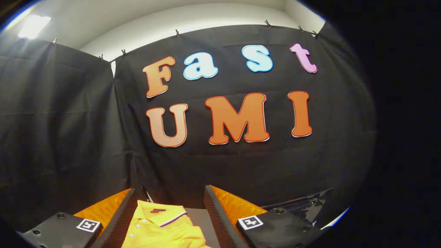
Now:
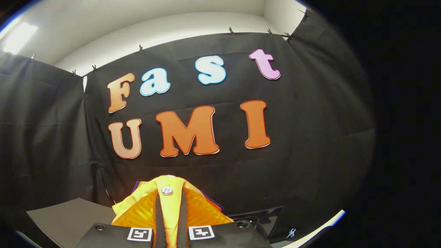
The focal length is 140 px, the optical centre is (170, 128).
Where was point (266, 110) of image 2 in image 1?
[309, 101]
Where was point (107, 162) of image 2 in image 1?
[142, 152]
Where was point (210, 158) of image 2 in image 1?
[259, 146]
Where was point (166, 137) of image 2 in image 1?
[217, 123]
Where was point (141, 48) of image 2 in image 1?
[177, 33]
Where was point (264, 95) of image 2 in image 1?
[305, 86]
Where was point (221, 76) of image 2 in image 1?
[268, 65]
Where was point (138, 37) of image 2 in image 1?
[168, 23]
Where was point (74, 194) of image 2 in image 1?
[106, 189]
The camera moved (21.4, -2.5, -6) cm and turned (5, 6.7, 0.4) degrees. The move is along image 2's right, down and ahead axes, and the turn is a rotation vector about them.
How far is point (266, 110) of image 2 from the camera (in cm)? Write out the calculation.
In image 1: (309, 101)
Lens distortion: too large to triangulate
Depth by eye ≈ 73.3 cm
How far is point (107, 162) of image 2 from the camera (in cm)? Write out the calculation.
In image 1: (142, 152)
Lens distortion: too large to triangulate
Depth by eye ≈ 108.9 cm
